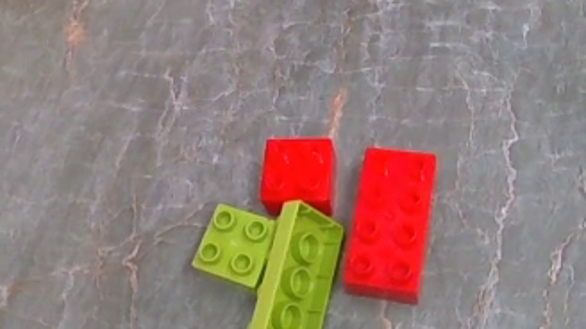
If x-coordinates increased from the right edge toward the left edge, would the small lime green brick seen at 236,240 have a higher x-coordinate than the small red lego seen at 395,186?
yes
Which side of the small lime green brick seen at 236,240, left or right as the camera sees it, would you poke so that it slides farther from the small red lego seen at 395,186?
right
